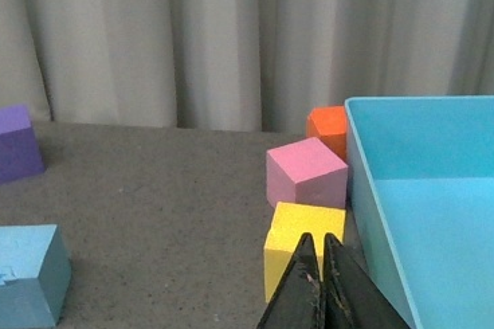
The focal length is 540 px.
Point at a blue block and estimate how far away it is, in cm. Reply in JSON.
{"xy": [15, 275], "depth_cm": 39.2}
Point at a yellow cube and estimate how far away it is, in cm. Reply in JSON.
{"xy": [293, 220], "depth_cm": 43.7}
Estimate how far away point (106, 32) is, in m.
0.635
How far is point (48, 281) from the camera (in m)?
0.414
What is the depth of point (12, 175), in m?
0.592
